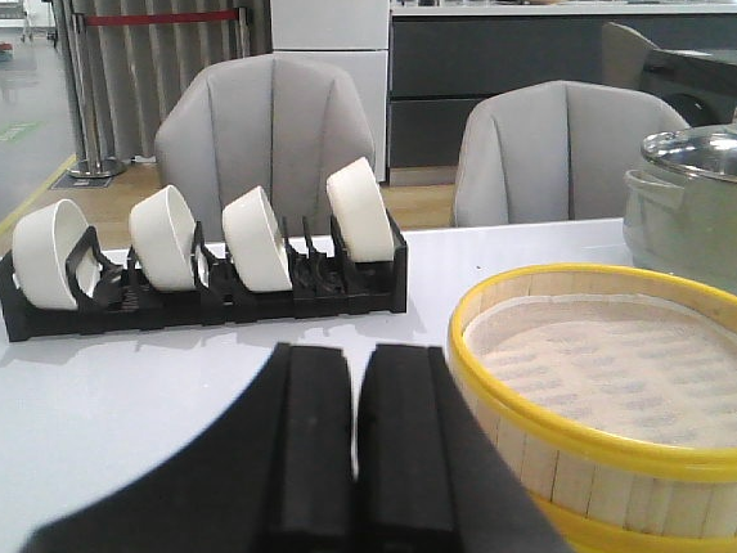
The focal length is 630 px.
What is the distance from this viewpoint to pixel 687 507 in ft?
1.03

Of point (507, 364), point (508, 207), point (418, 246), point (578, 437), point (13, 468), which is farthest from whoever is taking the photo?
point (508, 207)

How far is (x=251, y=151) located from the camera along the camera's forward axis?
4.841 ft

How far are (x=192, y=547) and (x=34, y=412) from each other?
1.770 ft

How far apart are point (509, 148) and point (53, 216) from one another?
0.72 meters

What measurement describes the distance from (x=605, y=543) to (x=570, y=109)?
91.8cm

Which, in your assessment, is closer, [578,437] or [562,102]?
[578,437]

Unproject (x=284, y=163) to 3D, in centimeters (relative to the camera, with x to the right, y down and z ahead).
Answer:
(-19.8, -26.7, 148.1)

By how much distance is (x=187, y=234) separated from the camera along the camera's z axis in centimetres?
67.2

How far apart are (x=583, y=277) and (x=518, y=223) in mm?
593

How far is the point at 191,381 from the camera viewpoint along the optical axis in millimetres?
569

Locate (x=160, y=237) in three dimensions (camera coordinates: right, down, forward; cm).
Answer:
(-20.6, -3.9, 62.1)

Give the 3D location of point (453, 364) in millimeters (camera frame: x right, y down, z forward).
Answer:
(50, 51, 373)

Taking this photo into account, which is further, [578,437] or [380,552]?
[578,437]

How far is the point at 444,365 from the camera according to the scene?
0.350 feet

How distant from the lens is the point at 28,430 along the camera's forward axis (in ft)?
1.66

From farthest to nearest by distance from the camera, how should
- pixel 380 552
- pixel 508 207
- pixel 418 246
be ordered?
pixel 508 207, pixel 418 246, pixel 380 552

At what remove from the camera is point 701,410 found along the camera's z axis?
393 millimetres

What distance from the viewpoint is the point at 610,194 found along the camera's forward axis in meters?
1.10

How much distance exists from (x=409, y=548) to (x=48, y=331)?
0.65m

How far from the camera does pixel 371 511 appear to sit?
7.4cm

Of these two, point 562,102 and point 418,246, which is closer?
point 418,246

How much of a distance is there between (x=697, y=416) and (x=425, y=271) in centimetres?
42.1
